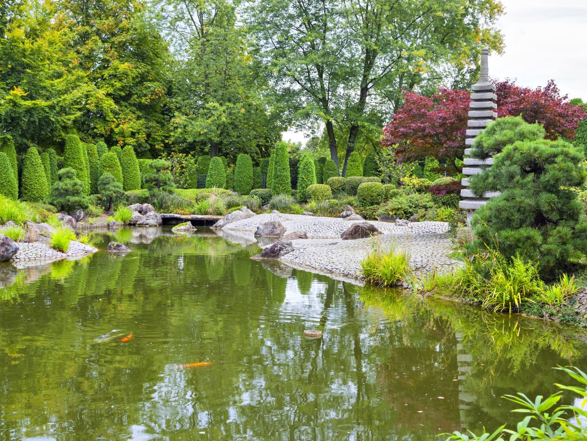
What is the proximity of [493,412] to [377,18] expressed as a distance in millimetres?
21786

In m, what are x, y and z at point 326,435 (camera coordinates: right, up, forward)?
(0.21, -1.34, 3.25)

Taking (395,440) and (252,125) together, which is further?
(252,125)

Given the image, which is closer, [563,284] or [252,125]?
[563,284]

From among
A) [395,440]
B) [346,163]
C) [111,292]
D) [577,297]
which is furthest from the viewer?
[346,163]

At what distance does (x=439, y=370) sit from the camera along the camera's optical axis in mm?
4448

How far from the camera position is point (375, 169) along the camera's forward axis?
25.0 metres

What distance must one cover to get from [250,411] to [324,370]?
998mm

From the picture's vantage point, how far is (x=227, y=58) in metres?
26.0

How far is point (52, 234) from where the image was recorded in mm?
11442

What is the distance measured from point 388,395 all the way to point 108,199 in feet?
59.8

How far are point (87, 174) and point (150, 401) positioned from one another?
19293 mm

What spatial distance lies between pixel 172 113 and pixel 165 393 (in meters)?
26.3

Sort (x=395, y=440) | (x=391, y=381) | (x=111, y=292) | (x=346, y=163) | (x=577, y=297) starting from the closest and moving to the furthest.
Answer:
(x=395, y=440) → (x=391, y=381) → (x=577, y=297) → (x=111, y=292) → (x=346, y=163)

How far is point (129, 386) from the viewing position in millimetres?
3978

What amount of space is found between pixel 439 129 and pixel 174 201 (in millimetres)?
12923

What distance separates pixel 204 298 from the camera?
23.2ft

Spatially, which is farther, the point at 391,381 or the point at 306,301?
the point at 306,301

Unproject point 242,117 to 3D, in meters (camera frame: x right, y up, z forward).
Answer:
(-2.58, 5.18, 25.96)

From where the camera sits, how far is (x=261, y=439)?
3190 mm

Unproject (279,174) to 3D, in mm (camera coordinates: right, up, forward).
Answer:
(-654, 2065, 23354)

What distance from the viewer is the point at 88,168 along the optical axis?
853 inches

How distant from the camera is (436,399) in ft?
12.6
